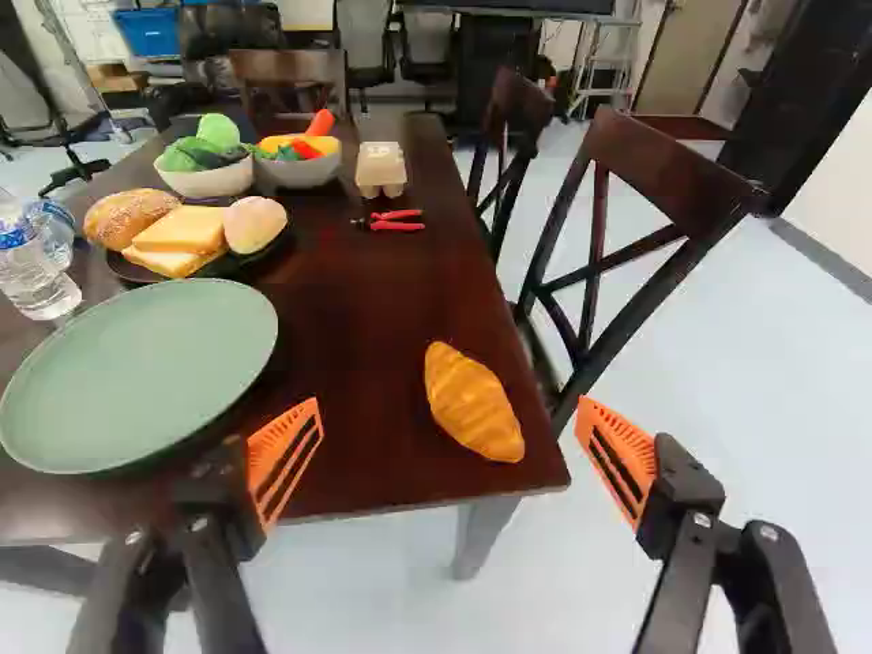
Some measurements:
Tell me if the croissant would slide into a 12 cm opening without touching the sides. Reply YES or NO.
YES

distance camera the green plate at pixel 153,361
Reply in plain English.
34.0 cm, roughly.

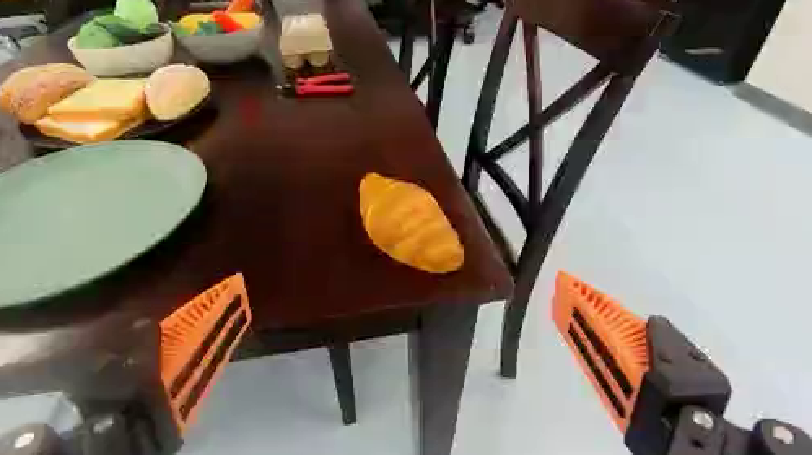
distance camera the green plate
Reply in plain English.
38.4 cm, roughly.

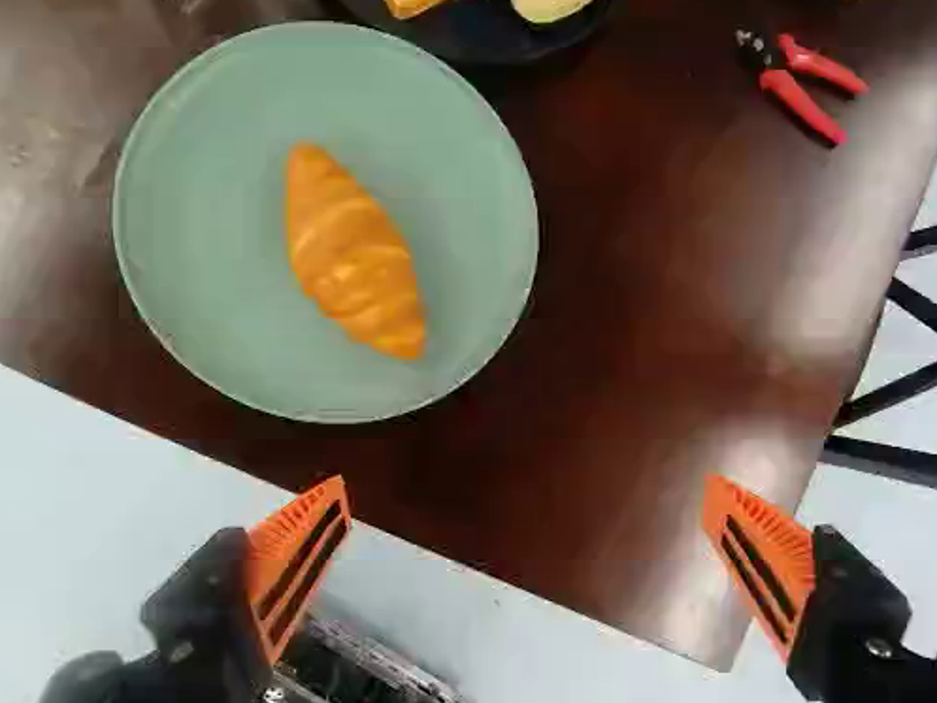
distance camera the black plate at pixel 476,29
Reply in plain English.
31.8 cm, roughly.

